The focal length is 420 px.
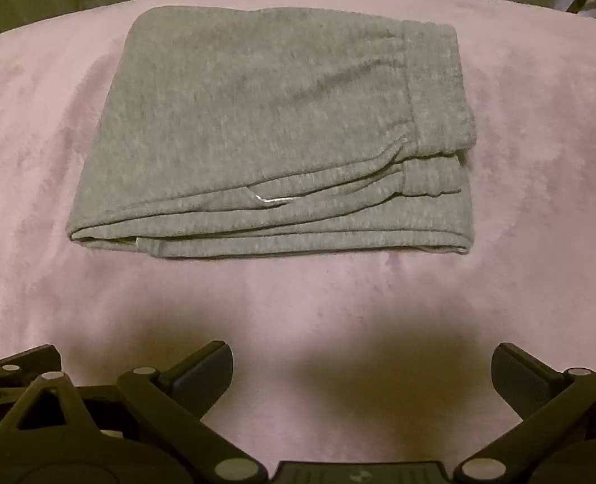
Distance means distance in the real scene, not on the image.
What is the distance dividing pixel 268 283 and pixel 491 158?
238 millimetres

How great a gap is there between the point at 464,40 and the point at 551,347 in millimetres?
364

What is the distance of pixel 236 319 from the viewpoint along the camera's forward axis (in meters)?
0.326

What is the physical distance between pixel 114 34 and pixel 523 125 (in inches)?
20.47

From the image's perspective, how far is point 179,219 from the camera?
12.37 inches

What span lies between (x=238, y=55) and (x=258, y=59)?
0.068ft

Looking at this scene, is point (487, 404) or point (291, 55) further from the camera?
point (291, 55)

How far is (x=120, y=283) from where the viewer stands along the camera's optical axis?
34.1 cm

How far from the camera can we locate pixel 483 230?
1.109ft

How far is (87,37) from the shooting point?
0.488 meters

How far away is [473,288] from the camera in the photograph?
0.319 metres

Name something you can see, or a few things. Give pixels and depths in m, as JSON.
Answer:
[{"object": "blanket", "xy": [580, 149], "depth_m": 0.363}]

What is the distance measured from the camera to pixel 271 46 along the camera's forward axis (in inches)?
14.20

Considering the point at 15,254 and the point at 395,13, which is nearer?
the point at 15,254

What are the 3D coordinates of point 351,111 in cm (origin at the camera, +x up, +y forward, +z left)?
(10.5, 32.4, -4.0)

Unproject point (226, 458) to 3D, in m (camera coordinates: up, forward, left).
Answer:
(-0.035, 0.062, 0.013)

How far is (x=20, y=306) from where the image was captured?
0.334 metres

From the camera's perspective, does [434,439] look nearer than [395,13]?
Yes
